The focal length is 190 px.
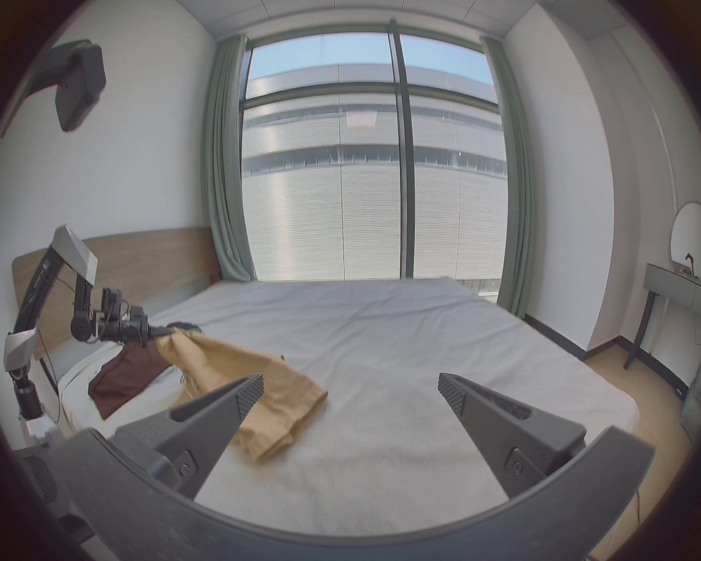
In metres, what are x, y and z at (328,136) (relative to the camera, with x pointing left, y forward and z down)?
(0.178, 1.308, -1.179)

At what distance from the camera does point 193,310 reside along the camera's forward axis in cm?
86.5

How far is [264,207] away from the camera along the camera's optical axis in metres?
1.42

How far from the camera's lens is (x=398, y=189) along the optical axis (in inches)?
56.79

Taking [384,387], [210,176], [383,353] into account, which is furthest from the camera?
[210,176]

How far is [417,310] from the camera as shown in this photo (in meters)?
0.87

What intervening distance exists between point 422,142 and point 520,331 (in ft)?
4.77

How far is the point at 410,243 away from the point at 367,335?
0.97 m

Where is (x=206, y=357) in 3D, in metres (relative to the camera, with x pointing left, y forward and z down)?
(0.369, 0.394, 0.196)

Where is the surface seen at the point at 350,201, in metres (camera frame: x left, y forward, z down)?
(-0.006, 1.456, -0.636)

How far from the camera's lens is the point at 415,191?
1.33 meters

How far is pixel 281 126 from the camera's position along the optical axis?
4.157 feet

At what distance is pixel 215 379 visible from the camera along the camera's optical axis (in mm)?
357

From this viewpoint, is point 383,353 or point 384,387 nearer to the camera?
point 384,387

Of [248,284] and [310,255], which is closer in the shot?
[248,284]

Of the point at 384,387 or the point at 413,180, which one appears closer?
the point at 384,387

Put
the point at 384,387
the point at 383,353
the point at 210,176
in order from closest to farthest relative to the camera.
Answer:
the point at 384,387 → the point at 383,353 → the point at 210,176

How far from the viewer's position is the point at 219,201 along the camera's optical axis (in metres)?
1.24

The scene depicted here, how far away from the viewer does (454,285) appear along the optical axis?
122.3cm

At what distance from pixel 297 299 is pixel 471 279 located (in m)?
1.44

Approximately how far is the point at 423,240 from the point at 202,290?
179.1 cm

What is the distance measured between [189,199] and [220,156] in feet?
1.38

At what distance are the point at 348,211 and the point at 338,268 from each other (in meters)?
0.48
